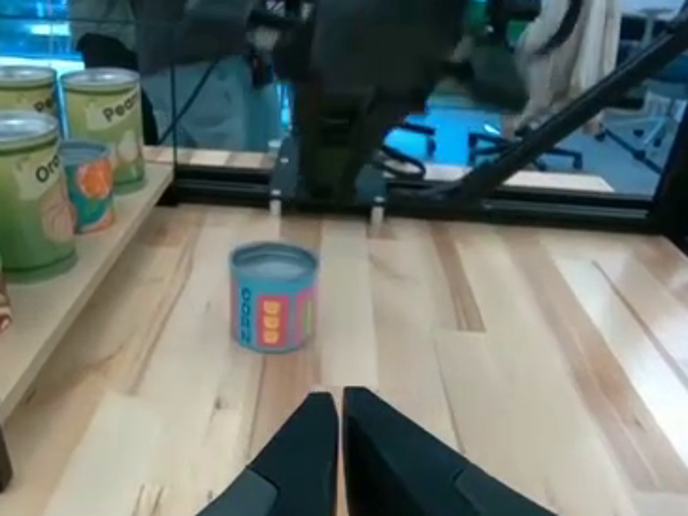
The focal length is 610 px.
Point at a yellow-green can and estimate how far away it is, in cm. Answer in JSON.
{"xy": [16, 87], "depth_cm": 47.9}
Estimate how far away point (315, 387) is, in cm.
40.7
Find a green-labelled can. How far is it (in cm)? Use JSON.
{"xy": [2, 142], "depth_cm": 36.6}
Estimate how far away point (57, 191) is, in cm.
40.8
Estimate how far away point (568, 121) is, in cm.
59.9
